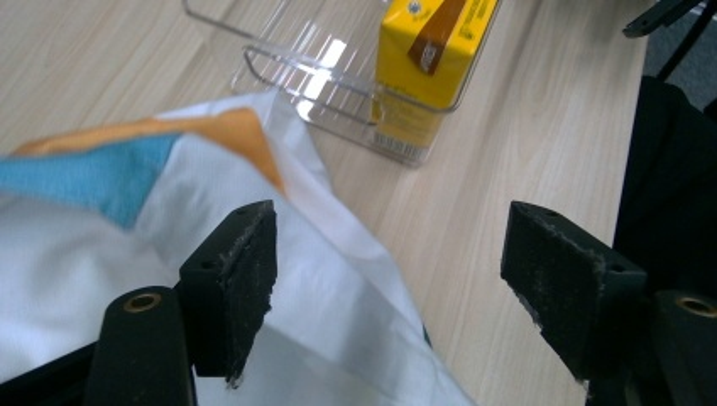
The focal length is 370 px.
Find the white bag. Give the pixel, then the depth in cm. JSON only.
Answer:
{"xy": [322, 286], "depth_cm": 14.5}

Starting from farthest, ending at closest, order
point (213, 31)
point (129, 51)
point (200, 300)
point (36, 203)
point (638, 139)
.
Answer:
point (638, 139)
point (129, 51)
point (213, 31)
point (36, 203)
point (200, 300)

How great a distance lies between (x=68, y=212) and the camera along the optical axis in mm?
137

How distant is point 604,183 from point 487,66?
11.9 cm

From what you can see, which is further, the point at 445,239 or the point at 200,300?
the point at 445,239

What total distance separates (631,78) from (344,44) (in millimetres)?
222

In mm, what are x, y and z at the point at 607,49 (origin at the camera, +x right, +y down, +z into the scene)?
(196, -121, 287)

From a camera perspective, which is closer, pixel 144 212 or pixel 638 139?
pixel 144 212

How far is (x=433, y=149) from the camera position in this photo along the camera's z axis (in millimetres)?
257

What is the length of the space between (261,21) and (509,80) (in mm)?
197

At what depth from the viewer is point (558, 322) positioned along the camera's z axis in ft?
0.26

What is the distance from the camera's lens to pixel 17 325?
0.14m

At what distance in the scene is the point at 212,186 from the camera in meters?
0.13

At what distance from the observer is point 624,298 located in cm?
6.7

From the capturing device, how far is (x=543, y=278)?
0.08 meters

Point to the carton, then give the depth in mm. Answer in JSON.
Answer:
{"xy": [428, 58], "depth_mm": 156}

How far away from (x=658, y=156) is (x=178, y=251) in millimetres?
399

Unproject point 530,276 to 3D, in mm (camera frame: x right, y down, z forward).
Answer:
(42, 18, 90)

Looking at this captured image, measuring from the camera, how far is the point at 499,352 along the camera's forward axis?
221mm
